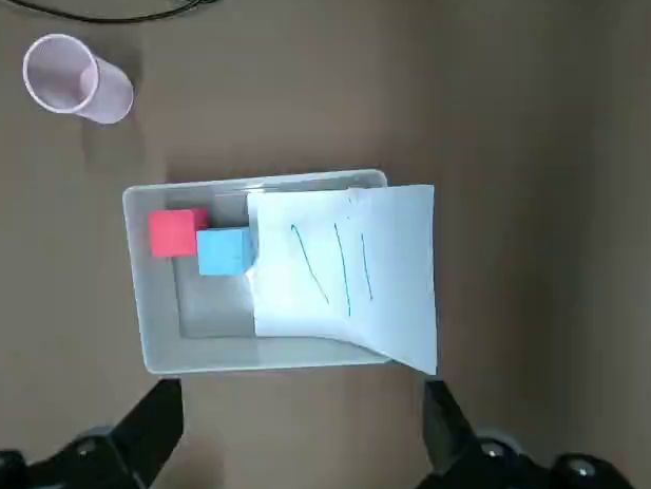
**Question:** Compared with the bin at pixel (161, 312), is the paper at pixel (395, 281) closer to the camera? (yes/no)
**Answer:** Yes

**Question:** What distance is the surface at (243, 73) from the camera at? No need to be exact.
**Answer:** 577 millimeters

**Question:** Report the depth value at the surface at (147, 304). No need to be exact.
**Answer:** 526 millimeters

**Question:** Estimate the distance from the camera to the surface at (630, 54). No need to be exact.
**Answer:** 559 millimeters

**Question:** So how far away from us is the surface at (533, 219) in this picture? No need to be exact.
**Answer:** 588 millimeters

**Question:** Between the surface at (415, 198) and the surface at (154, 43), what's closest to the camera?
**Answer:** The surface at (415, 198)

